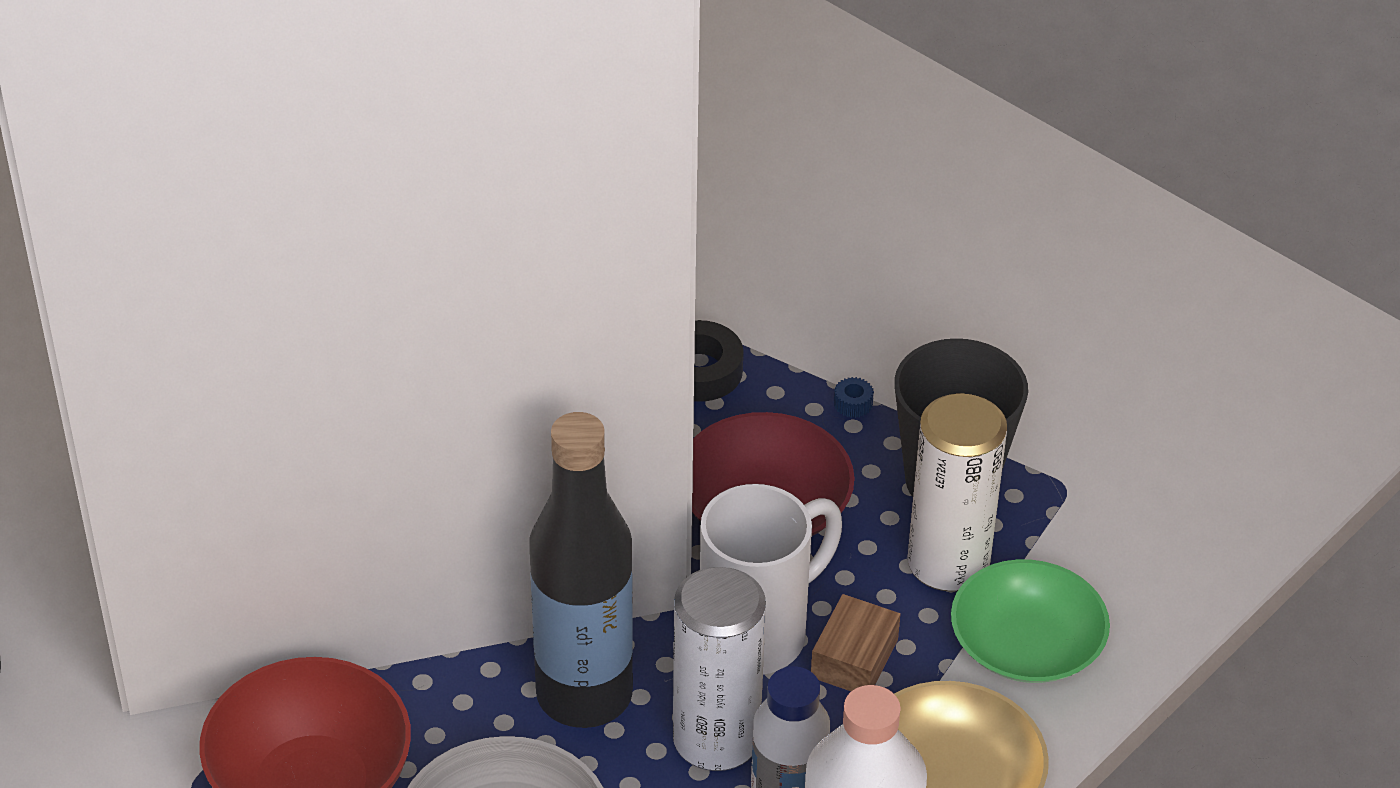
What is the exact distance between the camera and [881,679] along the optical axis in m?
1.795

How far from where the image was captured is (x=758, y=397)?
1.966m

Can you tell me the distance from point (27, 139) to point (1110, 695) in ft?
2.473

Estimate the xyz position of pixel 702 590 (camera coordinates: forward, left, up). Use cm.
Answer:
(166.8, -0.1, -11.3)

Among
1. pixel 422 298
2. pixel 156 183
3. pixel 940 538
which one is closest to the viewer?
pixel 156 183

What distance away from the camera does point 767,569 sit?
1725 mm

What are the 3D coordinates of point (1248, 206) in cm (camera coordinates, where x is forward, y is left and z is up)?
(345.6, -65.6, 22.4)

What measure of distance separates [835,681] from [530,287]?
1.147 feet

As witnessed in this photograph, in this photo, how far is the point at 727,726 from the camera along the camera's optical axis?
1709mm

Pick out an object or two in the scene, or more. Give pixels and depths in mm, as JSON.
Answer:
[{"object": "mug", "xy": [779, 540], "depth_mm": 1796}]

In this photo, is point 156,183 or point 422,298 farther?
point 422,298

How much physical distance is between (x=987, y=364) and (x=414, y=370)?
0.433m

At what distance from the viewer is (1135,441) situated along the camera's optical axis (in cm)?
194.3

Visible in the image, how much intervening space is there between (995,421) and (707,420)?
254 millimetres

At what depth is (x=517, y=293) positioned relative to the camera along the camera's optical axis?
5.260 ft

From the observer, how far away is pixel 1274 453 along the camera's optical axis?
1937 mm

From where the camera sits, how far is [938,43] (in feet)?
12.029

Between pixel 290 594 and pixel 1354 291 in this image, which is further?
pixel 1354 291
